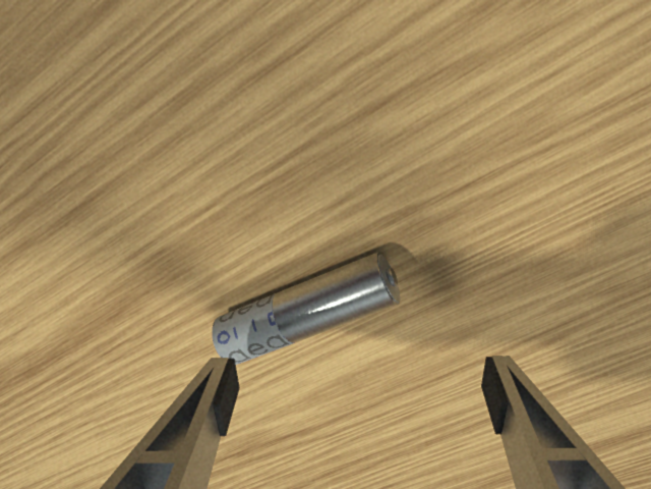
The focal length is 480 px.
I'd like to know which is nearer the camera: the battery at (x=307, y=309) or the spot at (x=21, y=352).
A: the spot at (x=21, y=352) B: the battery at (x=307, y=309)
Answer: B: the battery at (x=307, y=309)
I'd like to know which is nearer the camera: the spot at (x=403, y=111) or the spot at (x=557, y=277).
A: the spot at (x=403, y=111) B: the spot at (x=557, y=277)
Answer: A: the spot at (x=403, y=111)
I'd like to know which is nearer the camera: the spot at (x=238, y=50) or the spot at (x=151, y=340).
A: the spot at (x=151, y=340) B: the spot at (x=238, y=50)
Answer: B: the spot at (x=238, y=50)
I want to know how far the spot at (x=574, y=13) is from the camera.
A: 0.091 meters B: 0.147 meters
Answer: A: 0.091 meters
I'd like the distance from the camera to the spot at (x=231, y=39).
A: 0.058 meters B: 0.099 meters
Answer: B: 0.099 meters
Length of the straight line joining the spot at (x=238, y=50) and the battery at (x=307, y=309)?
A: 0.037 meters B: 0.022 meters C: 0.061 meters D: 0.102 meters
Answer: C: 0.061 meters
